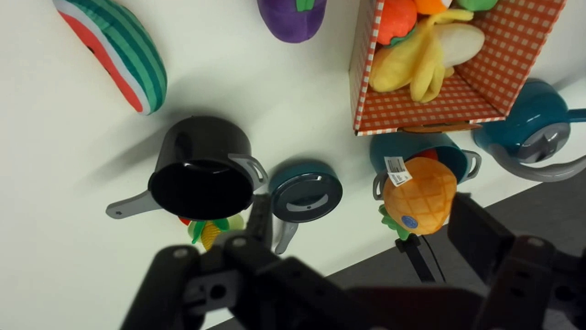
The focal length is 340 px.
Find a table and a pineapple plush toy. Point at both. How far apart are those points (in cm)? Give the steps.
Table: pixel (311, 92), depth ≈ 42.6 cm
Pineapple plush toy: pixel (420, 197), depth ≈ 37.0 cm
Difference in the image plane ≈ 17.4 cm
Depth difference = 42.6 - 37.0 = 5.6 cm
Total distance = √(difference in the image plane² + depth difference²) = √(17.4² + 5.6²) = 18.3 cm
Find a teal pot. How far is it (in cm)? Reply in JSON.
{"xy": [387, 145], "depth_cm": 45.8}
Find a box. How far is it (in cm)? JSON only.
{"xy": [507, 59], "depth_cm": 35.7}
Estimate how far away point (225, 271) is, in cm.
11.2
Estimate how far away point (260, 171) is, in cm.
37.3
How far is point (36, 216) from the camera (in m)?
0.475
